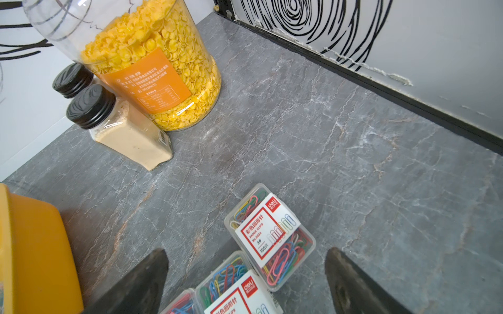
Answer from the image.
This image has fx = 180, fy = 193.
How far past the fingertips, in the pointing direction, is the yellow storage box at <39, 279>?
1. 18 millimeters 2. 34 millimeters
2. 34 millimeters
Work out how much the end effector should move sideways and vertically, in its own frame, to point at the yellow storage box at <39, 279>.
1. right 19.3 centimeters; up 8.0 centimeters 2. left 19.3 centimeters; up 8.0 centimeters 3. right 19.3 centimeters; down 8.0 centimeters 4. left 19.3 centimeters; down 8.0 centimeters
4. left 19.3 centimeters; down 8.0 centimeters
